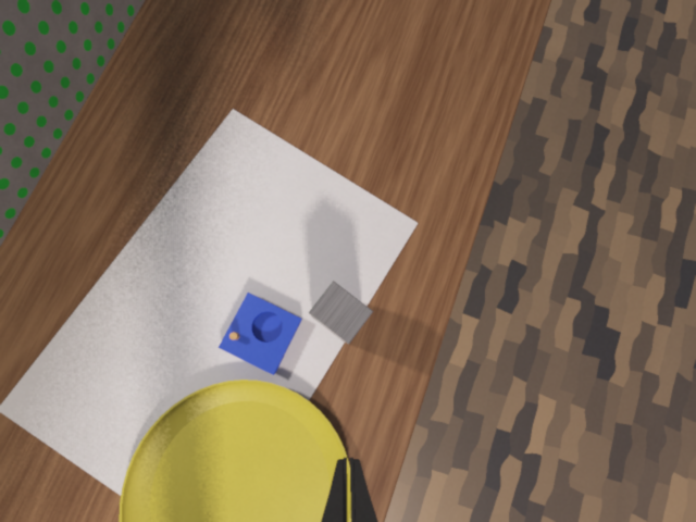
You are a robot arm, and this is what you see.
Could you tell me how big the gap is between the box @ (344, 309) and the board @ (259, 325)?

Roughly 11 mm

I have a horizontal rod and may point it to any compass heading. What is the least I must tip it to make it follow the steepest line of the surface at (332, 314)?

Roughly 0°

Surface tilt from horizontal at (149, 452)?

Roughly 28°

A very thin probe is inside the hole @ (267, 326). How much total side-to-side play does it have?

Roughly 33 mm

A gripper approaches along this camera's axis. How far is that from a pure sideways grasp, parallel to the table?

Roughly 79°

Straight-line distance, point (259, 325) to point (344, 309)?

Roughly 128 mm

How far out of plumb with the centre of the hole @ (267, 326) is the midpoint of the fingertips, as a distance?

Roughly 91 mm

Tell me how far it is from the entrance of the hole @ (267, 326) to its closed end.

Roughly 11 mm

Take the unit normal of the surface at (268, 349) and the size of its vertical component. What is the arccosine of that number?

Roughly 0°

